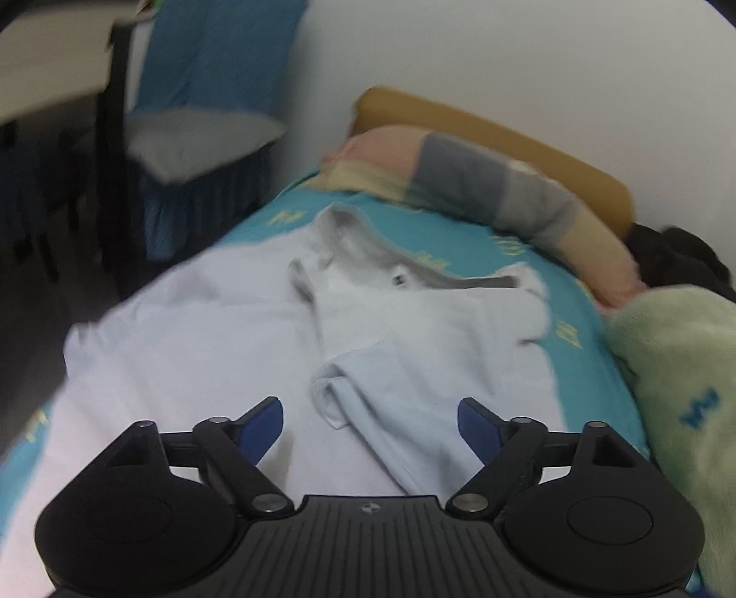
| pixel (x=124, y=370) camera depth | 20.9 centimetres |
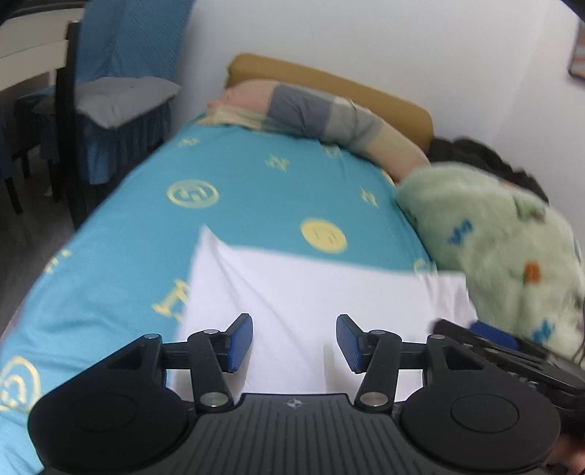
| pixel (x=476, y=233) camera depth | 38.7 centimetres |
